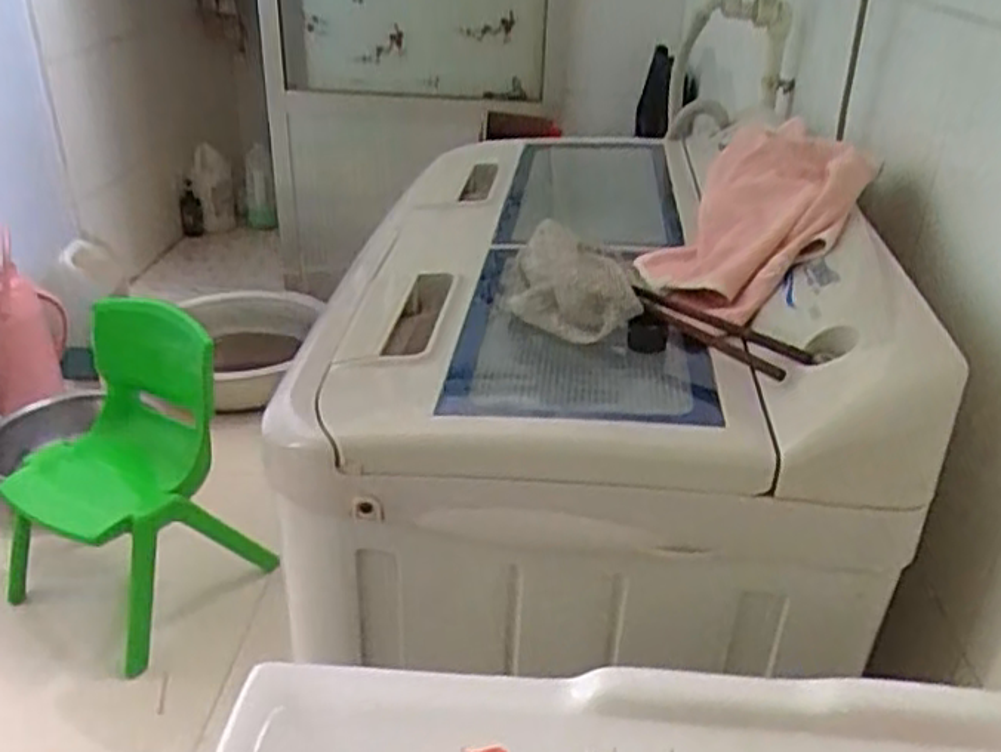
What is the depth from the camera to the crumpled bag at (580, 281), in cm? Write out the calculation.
Edges: (520, 247), (637, 315)
Actual size across the line of sight ≈ 10.1 cm
Size in pixels = sqrt((637 - 520)^2 + (315 - 247)^2) = 135 px
Focal length ≈ 900 px
Distance from the camera = focal length * actual size / size in pixels = 900 * 10.1 / 135 = 67.3 cm
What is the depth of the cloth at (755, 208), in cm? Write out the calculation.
Edges: (822, 138), (691, 305)
Actual size across the line of sight ≈ 17.4 cm
Size in pixels = sqrt((822 - 691)^2 + (305 - 138)^2) = 212 px
Distance from the camera = focal length * actual size / size in pixels = 900 * 17.4 / 212 = 73.9 cm
